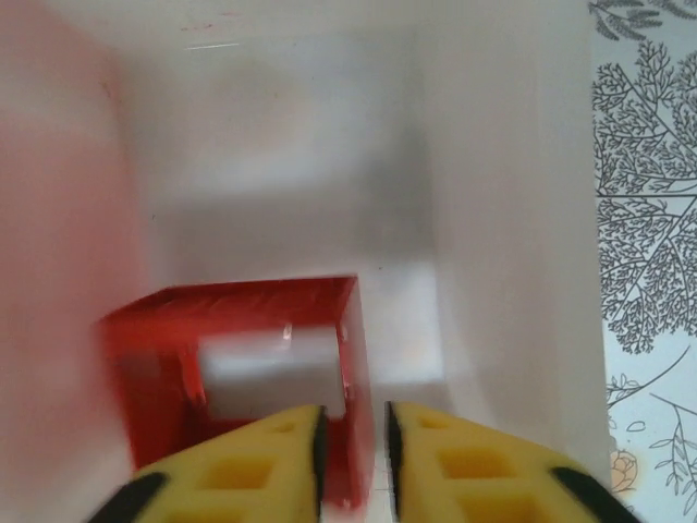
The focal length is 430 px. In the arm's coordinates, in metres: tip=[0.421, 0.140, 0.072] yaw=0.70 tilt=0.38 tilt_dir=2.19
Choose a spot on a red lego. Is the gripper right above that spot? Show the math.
Red lego: pixel (234, 371)
Where the gripper would land: (351, 365)
Offset right in the picture ≈ -0.041 m
Offset up in the picture ≈ -0.005 m
Picture right, in the arm's axes = (cos(yaw), sin(yaw)) = (cos(0.70), sin(0.70)) = (0.765, 0.644)
Picture up, in the arm's axes = (-sin(yaw), cos(yaw)) = (-0.644, 0.765)
Move = offset right · picture right + offset up · picture up = -0.041 · (0.765, 0.644) + (-0.005) · (-0.644, 0.765) = (-0.028, -0.030) m
Target = tip + move = (0.421, 0.140) + (-0.028, -0.030) = (0.393, 0.110) m
Distance to move = √((-0.028)² + (-0.030)²) = 0.041 m
Lined up (within 0.02 m)? 0.041 ≥ 0.02, so no
